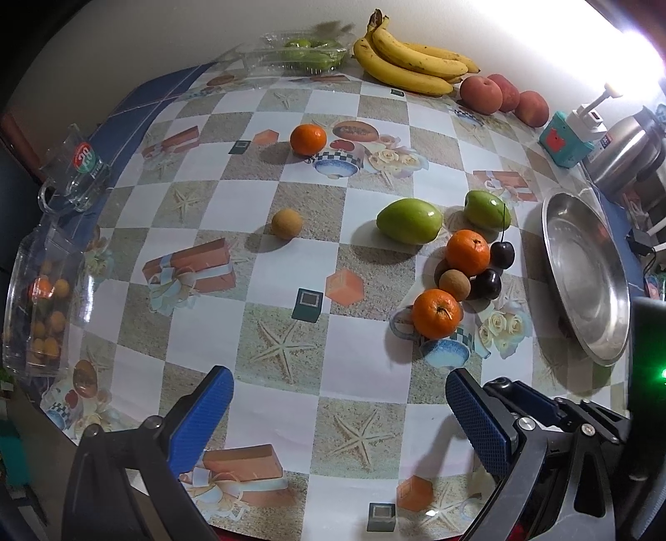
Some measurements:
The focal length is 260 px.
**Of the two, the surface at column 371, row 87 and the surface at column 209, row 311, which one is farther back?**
the surface at column 371, row 87

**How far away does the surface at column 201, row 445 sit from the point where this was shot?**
72 millimeters

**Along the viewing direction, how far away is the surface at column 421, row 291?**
200 millimeters

